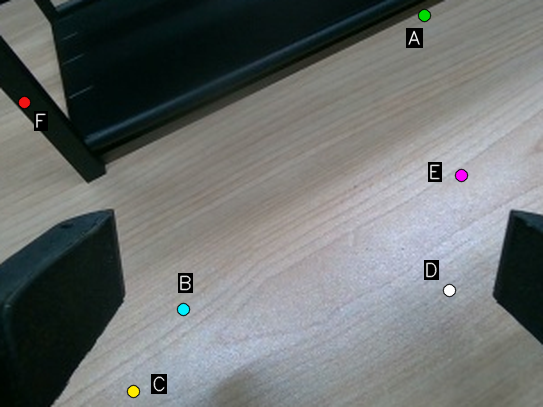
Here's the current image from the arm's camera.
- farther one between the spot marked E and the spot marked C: the spot marked E
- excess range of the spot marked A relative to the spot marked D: 10.6 cm
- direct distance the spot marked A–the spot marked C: 26.5 cm
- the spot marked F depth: 17.6 cm
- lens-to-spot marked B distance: 16.1 cm
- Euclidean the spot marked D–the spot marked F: 19.8 cm
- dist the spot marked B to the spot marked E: 13.3 cm
